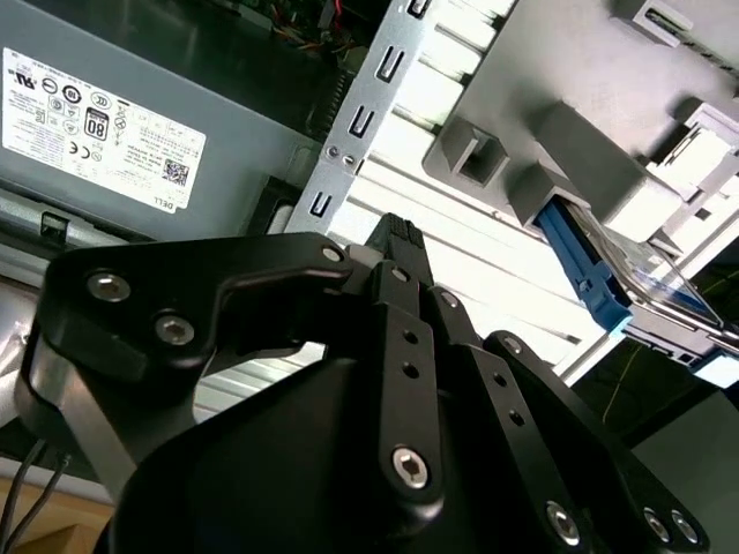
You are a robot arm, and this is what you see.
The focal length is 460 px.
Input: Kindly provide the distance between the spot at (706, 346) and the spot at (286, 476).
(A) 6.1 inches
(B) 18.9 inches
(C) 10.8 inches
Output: (C) 10.8 inches
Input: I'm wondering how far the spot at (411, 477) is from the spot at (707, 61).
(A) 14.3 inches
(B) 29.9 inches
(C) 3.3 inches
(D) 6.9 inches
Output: (A) 14.3 inches
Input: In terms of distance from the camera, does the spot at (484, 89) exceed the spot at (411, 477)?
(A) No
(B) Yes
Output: (B) Yes
